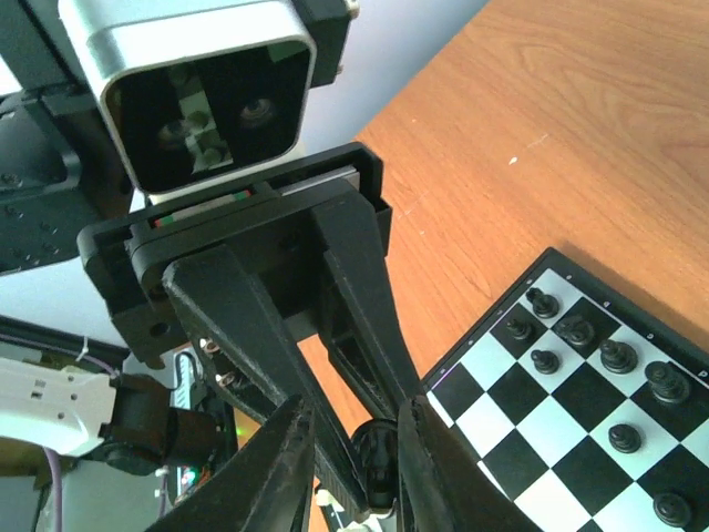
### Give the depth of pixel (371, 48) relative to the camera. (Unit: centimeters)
Approximately 56.9 cm.

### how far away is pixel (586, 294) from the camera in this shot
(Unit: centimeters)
Approximately 29.2 cm.

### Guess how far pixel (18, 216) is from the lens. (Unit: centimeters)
Approximately 17.8 cm.

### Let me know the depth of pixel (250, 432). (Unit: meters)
Approximately 0.485 m.

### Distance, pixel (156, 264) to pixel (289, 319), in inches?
Approximately 2.3 in.

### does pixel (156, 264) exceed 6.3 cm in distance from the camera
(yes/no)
Yes.

